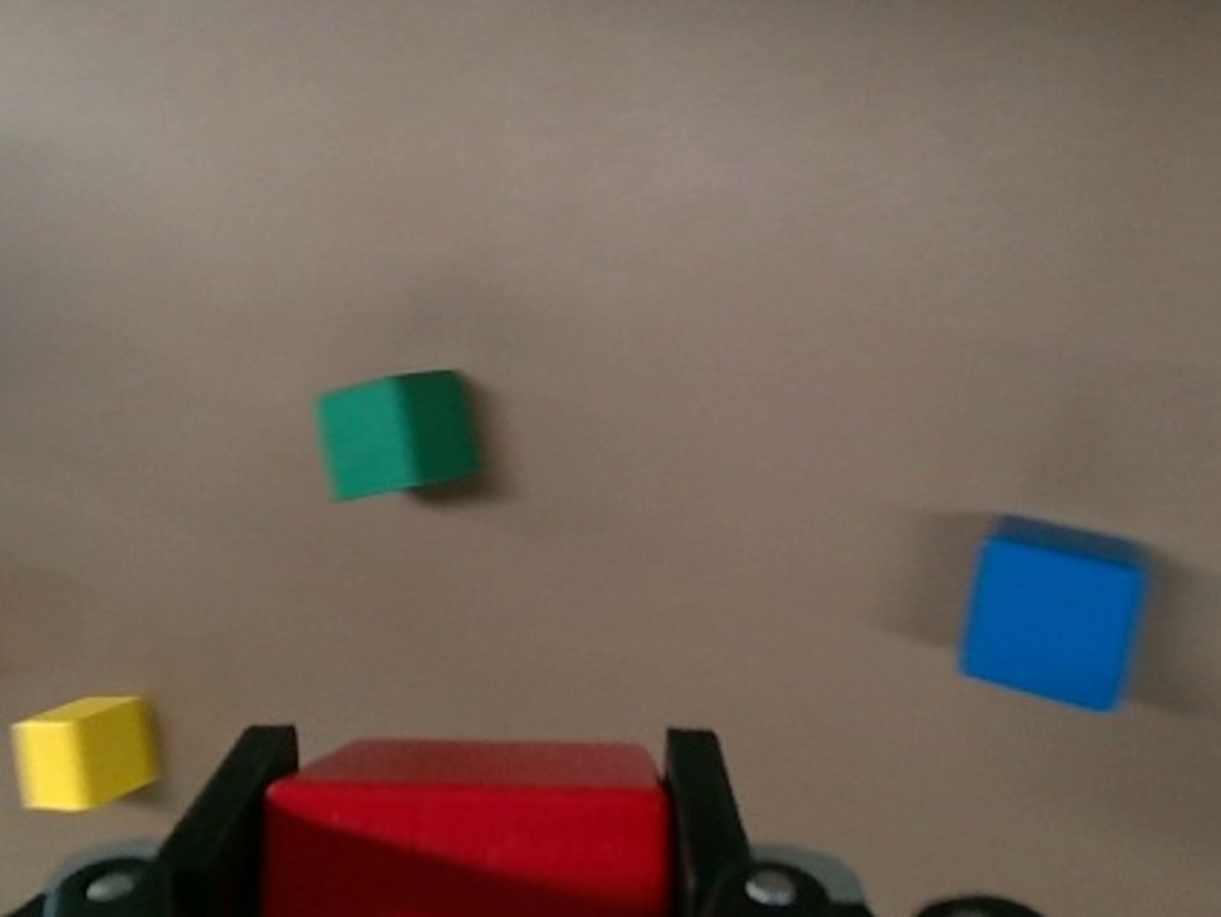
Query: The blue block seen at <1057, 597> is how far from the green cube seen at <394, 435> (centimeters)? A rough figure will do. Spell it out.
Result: twenty-seven centimetres
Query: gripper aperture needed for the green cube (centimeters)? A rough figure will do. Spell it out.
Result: seven centimetres
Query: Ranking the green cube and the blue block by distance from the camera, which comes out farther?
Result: the green cube
